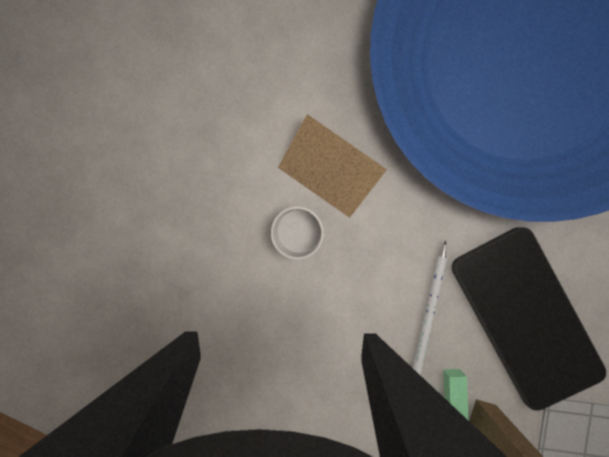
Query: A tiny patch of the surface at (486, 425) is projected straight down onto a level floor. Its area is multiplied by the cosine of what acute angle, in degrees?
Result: 90
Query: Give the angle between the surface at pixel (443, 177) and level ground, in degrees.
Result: 27
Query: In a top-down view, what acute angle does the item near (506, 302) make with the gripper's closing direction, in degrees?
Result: 60
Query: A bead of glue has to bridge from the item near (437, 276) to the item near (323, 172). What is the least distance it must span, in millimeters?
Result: 81
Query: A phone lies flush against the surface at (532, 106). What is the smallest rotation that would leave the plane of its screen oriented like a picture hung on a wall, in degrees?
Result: 90
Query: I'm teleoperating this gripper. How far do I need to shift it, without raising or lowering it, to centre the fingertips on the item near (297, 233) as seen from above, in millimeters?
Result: 45
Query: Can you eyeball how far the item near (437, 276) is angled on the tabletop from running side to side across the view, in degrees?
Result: 79
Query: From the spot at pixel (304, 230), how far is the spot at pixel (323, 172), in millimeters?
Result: 55
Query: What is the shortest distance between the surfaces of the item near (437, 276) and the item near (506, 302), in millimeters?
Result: 7
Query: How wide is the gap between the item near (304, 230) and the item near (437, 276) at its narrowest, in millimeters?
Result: 106
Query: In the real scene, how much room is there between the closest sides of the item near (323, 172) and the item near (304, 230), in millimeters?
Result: 16
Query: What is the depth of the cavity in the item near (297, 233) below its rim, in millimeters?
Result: 22
